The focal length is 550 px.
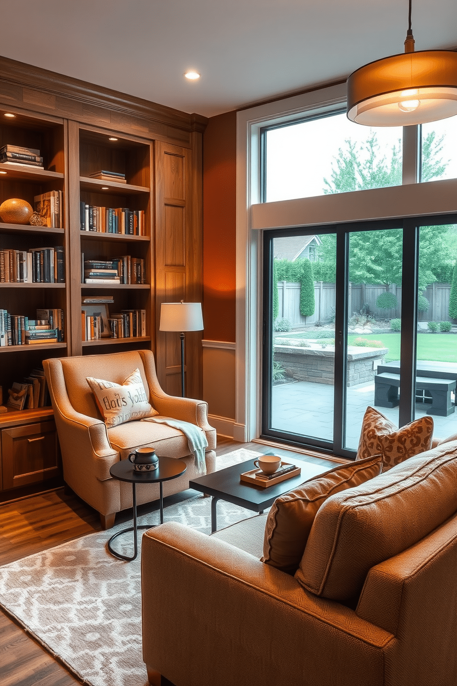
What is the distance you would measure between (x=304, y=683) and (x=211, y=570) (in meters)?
0.40

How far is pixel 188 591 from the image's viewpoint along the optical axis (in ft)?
5.66

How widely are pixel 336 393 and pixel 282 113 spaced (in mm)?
2357

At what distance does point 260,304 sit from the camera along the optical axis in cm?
499

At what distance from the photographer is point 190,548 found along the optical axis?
5.79 ft

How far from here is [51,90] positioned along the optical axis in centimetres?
399

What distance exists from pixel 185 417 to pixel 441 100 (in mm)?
2661

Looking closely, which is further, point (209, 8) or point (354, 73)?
point (209, 8)

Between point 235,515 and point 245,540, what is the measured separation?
128 cm

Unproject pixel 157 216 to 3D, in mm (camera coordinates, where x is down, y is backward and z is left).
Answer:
(-1108, -4789, 624)

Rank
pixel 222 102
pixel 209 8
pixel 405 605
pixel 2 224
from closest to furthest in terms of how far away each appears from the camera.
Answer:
1. pixel 405 605
2. pixel 209 8
3. pixel 2 224
4. pixel 222 102

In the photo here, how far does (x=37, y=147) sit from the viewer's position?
4.34 meters

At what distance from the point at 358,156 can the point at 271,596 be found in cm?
360

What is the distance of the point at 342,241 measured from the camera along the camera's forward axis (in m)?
4.37

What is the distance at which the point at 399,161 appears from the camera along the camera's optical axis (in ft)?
13.2

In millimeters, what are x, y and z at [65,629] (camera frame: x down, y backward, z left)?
(1224, -2336, 696)

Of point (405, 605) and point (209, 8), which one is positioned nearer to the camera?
point (405, 605)

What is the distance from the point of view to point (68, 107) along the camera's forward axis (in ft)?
13.5

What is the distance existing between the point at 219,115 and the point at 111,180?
127 cm

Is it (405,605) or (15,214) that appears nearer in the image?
(405,605)

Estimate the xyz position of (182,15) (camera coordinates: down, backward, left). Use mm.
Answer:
(-1900, -3176, 266)

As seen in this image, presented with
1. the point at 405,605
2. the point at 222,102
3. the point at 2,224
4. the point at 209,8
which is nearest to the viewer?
the point at 405,605

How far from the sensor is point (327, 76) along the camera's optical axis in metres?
4.14
